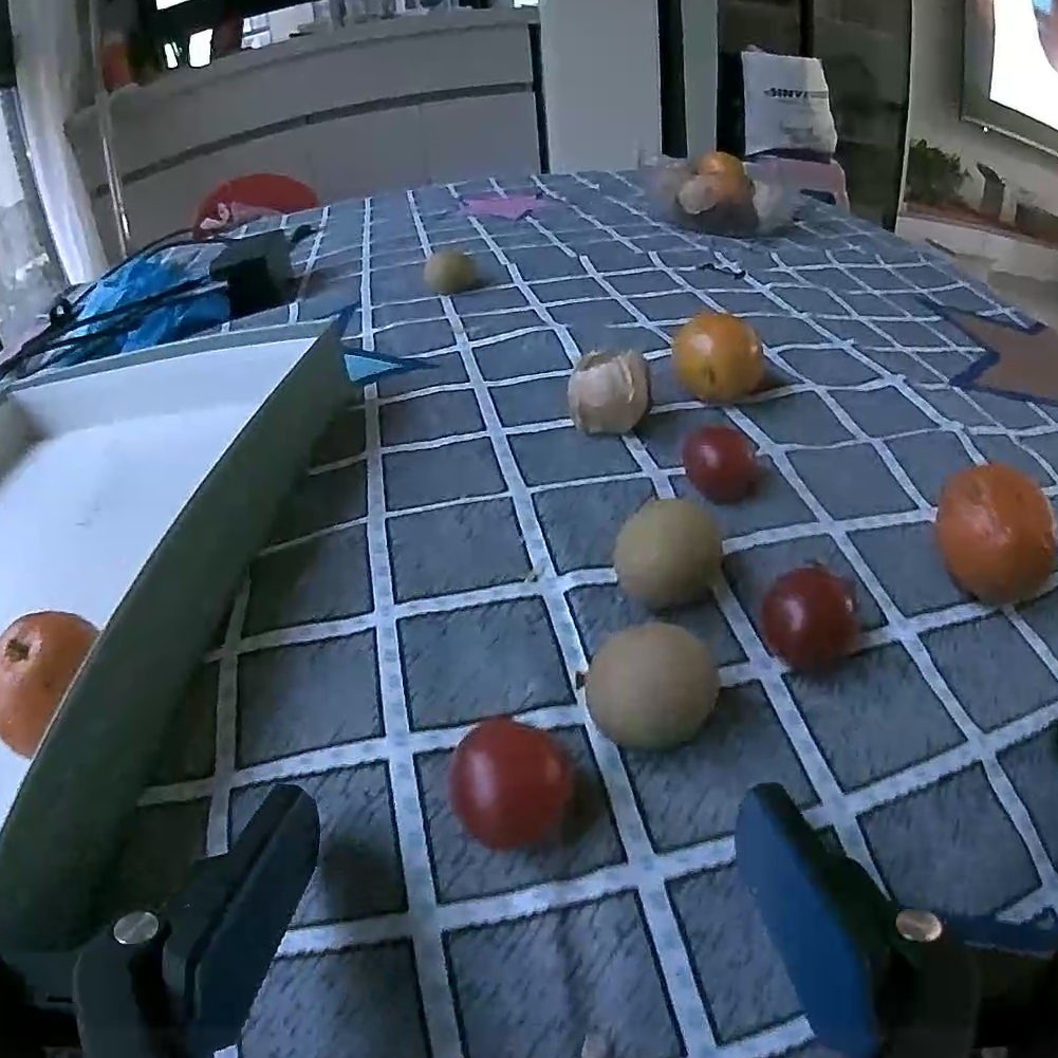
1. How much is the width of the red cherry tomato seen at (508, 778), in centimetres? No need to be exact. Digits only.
2
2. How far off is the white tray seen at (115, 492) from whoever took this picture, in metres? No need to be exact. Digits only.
0.21
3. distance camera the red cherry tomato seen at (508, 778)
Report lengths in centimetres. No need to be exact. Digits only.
11
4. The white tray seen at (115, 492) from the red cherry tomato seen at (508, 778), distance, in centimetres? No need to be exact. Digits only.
20
